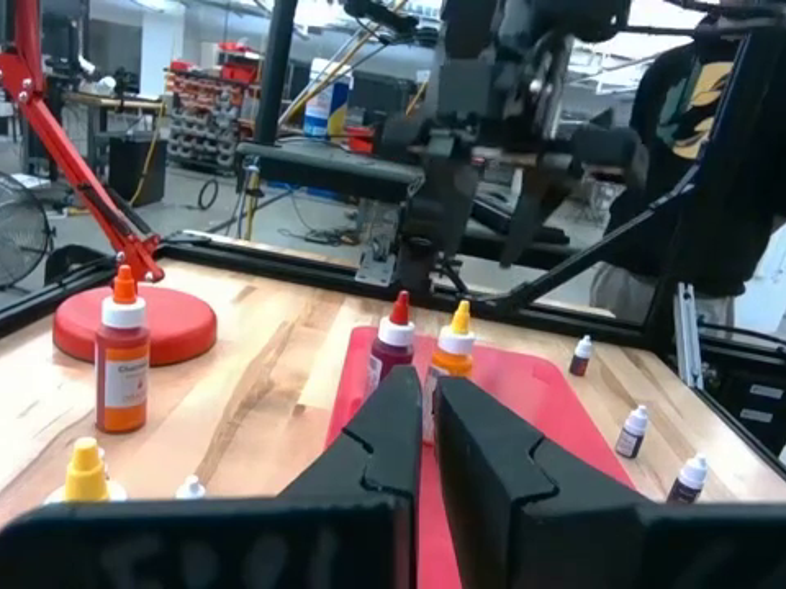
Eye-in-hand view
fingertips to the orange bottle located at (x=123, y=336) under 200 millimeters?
no

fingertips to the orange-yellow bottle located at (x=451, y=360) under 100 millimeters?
no

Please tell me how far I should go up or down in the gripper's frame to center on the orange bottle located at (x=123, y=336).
down by 90 millimeters

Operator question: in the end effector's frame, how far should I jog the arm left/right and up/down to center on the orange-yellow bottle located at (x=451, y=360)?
right by 42 millimeters, down by 135 millimeters

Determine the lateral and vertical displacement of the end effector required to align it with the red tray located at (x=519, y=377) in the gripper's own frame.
right by 123 millimeters, down by 197 millimeters

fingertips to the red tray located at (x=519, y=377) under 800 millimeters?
yes

